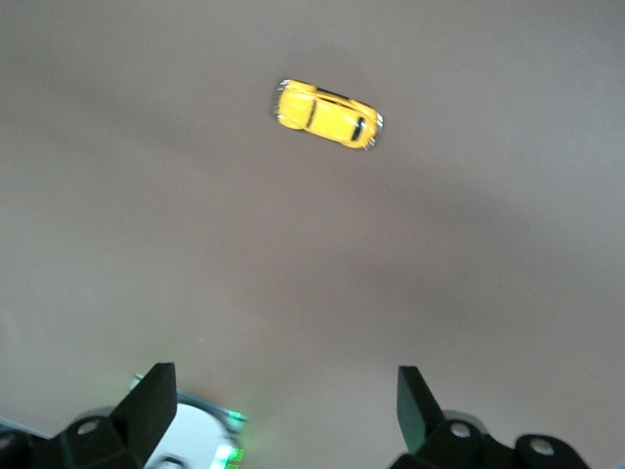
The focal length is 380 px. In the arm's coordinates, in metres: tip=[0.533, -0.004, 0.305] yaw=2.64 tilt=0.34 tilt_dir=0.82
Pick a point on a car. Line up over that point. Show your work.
Car: pixel (326, 112)
Spot straight below the gripper: (324, 174)
Gap right in the picture ≈ 0.003 m
Gap up in the picture ≈ 0.074 m
Picture right, in the arm's axes = (cos(yaw), sin(yaw)) = (cos(2.64), sin(2.64)) = (-0.877, 0.481)
Picture up, in the arm's axes = (-sin(yaw), cos(yaw)) = (-0.481, -0.877)
Move = gap right × picture right + gap up × picture up = 0.003 × (-0.877, 0.481) + 0.074 × (-0.481, -0.877) = (-0.038, -0.063) m
Goal = tip + move = (0.533, -0.004) + (-0.038, -0.063) = (0.495, -0.067) m
Distance to move = √((-0.038)² + (-0.063)²) = 0.074 m
Lined up to begin with (within 0.02 m)? 0.074 ≥ 0.02, so no
